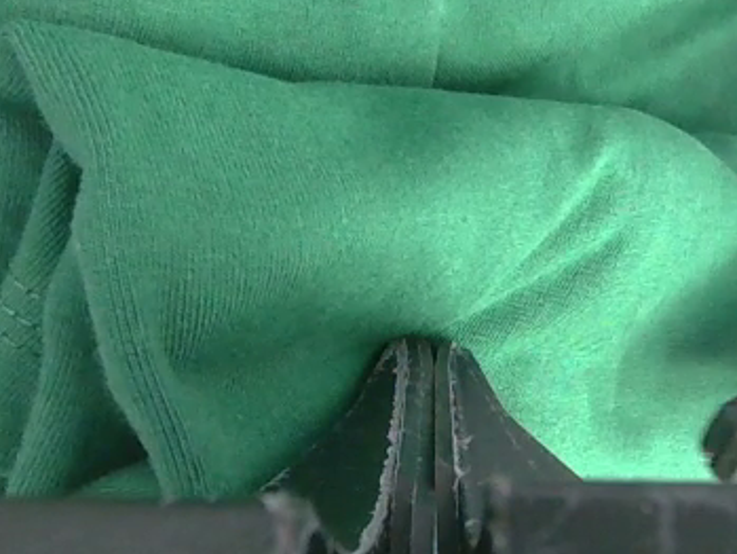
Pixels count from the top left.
What depth would a depth sensor at the camera report for the spot at pixel (465, 303), in mm? Leave out the unit.
Answer: 140
Report the point-to-point distance between the spot at pixel (205, 464) and the spot at pixel (60, 83). In mm, please. Leave out the unit.
Answer: 51
Range to the spot at pixel (205, 464), in mm? Leave out the unit.
Answer: 111
In this picture, how far from the camera is the spot at pixel (505, 47), in mm? Leave out the unit.
Answer: 160
Checking: how far is the spot at pixel (461, 119) from my camera right now, in mm? Leave out the unit.
Answer: 138
What distance is the spot at pixel (60, 83) from the camera at, in mm? Leave out the unit.
Answer: 104
depth of the spot at pixel (459, 316)
In mm, please. Leave out the unit.
Answer: 141
